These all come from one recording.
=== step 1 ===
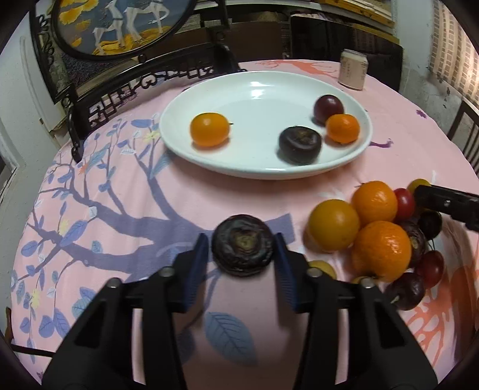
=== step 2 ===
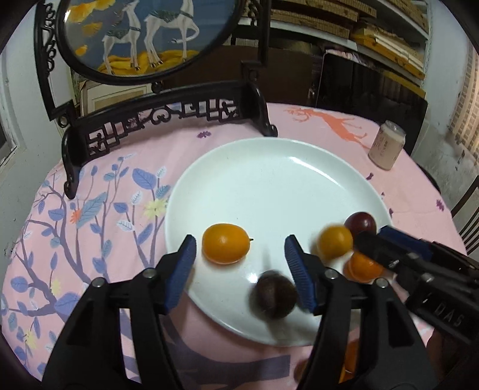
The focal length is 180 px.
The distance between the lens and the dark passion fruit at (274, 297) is 0.120 m.
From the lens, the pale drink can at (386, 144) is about 0.268 m away.
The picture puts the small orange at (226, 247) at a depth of 0.139 m.
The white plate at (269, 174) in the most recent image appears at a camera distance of 0.247 m.
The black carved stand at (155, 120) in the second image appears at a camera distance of 0.287 m.
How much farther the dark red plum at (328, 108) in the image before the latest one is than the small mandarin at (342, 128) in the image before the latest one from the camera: 0.026 m.
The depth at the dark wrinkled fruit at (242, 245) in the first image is 0.109 m.
